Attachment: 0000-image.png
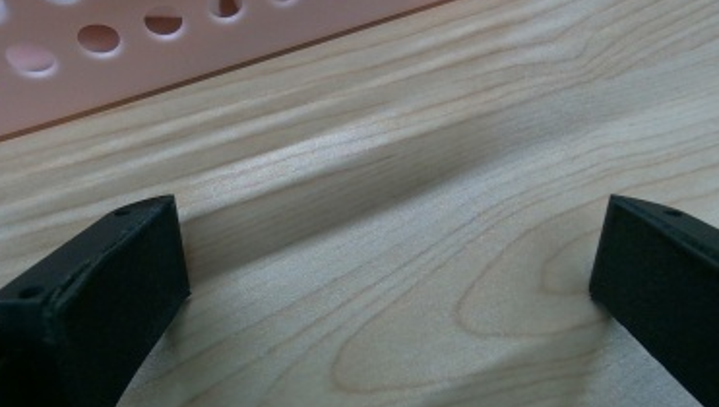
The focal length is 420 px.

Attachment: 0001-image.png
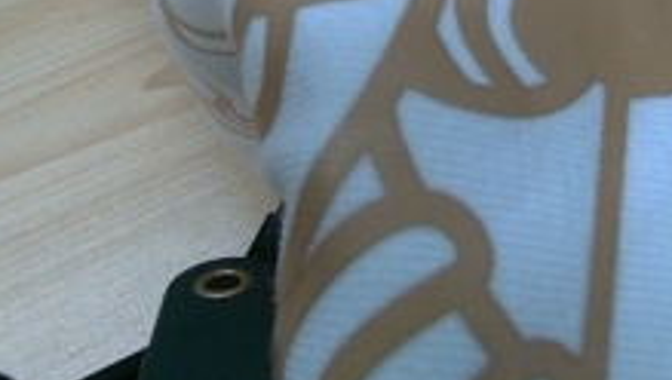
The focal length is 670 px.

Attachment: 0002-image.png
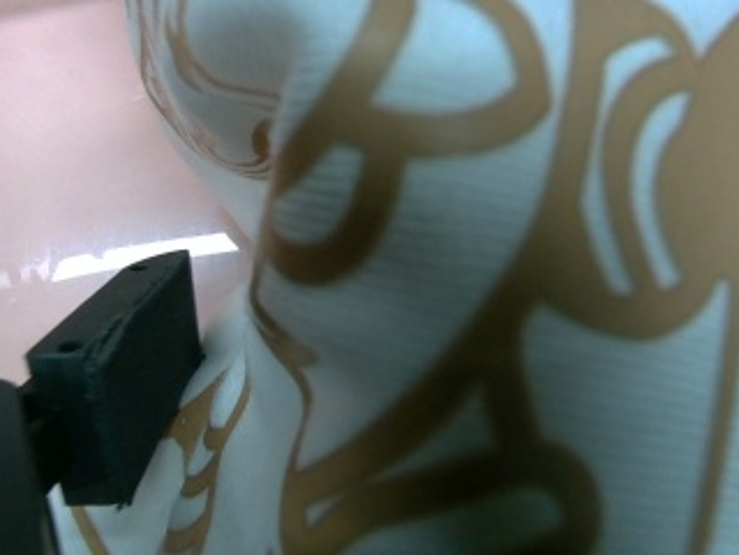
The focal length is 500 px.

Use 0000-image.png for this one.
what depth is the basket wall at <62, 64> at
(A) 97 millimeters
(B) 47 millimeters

A

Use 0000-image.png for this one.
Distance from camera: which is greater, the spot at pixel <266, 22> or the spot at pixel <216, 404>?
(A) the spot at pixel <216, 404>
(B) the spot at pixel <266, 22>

B

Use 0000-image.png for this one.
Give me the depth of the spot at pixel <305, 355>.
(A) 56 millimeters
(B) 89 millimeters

B

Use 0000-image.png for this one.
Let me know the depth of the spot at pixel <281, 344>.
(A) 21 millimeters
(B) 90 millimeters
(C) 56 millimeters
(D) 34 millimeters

B

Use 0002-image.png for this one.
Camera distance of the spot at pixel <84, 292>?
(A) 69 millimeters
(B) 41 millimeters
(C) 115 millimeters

C

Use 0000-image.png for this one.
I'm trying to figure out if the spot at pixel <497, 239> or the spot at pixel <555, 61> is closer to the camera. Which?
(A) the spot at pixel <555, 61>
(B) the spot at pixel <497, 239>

B

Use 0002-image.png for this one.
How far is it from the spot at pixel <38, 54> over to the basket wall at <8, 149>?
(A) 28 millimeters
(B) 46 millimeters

A

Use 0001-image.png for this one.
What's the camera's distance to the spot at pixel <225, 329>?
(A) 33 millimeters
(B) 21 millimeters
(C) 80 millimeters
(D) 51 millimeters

C

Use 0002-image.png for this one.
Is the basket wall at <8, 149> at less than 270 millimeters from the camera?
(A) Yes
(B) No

A

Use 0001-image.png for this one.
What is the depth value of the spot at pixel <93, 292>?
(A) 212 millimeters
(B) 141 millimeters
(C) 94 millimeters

B

